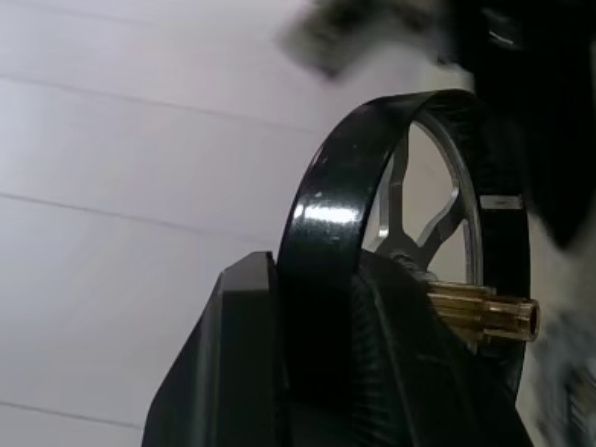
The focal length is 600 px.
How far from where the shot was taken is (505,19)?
17.9 cm

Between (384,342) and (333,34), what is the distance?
130 mm

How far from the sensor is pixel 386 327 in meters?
0.073

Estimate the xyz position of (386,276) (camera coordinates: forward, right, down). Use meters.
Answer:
(0.084, 0.012, 0.007)

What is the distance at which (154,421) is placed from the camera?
65 millimetres

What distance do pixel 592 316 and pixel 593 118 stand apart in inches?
2.54

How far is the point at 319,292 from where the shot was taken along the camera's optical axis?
90 millimetres

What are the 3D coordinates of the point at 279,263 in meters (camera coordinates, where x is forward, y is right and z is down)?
(0.094, -0.003, 0.006)

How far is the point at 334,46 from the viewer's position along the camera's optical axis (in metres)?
0.181

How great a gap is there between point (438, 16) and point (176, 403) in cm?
15.7

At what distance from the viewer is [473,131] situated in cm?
15.3

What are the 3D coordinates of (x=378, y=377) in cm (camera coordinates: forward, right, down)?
(7.0, 0.9, 1.8)

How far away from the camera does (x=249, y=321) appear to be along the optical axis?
0.240ft

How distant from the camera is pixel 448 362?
7.0 centimetres

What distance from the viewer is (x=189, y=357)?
7.0 centimetres
